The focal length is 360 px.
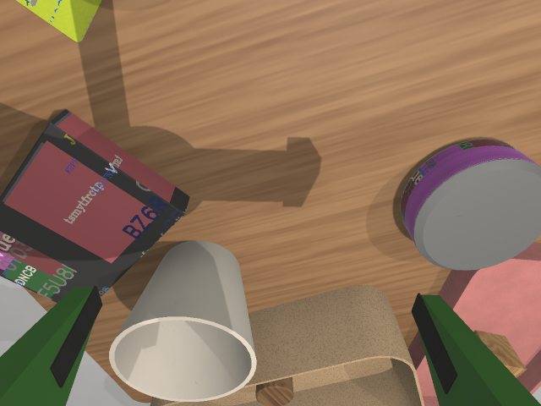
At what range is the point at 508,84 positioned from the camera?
210 mm

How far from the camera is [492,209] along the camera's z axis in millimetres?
216

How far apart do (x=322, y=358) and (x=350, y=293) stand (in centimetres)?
5.9

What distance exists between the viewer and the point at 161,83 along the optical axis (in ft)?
0.669

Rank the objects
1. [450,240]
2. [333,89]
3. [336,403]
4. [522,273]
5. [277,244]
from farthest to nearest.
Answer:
[336,403], [522,273], [277,244], [450,240], [333,89]

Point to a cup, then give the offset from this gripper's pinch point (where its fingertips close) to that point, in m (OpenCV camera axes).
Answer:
[188, 345], offset (-0.057, 0.072, 0.141)

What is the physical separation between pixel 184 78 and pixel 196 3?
38mm

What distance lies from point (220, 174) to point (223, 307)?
0.083 m

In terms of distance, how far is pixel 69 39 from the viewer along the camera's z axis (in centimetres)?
19.0

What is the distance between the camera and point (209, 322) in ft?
0.651

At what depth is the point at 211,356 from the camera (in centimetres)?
26.1

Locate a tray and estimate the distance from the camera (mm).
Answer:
[495,313], 319 mm

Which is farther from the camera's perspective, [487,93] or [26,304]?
[26,304]

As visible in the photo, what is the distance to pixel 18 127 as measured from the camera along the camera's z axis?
216 mm

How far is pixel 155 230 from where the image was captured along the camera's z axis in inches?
9.24

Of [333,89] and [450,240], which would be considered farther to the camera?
[450,240]

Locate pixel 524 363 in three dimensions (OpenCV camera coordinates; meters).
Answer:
(0.254, 0.160, 0.364)

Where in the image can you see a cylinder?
(275,392)

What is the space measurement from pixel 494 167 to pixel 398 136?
0.055 m

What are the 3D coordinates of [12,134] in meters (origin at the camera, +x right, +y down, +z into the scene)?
(-0.155, -0.041, 0.218)

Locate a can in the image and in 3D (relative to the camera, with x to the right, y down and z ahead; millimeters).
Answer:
(473, 205), at (119, 1, 214)

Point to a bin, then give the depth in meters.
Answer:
(327, 344), 0.264 meters

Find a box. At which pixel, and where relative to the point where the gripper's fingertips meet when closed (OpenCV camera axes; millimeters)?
(81,211), offset (-113, -28, 99)
